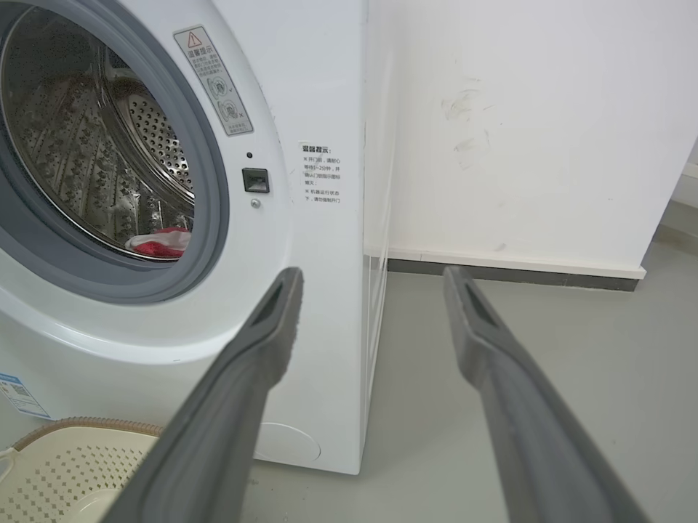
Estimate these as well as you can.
Q: Could you check if the spot at pixel (455, 29) is closer to the camera than 30 cm?
A: no
Q: Give me the range from the camera to the spot at pixel (638, 387). No need to be exact.
A: 66 cm
Q: I need to know which is nearer the camera, the clothes located at (160, 243) or the spot at pixel (196, 163).
A: the spot at pixel (196, 163)
Q: depth of the spot at pixel (27, 57)
No need to be exact.
A: 45 cm
Q: How far is the spot at pixel (414, 362) from me, looking through this camera? No need to be exact.
A: 75 cm
Q: Q: distance between the spot at pixel (27, 57) and the spot at pixel (19, 394)? No need to be exact.
A: 52 cm
Q: which is deeper the spot at pixel (62, 292) or the spot at pixel (19, 394)
A: the spot at pixel (19, 394)
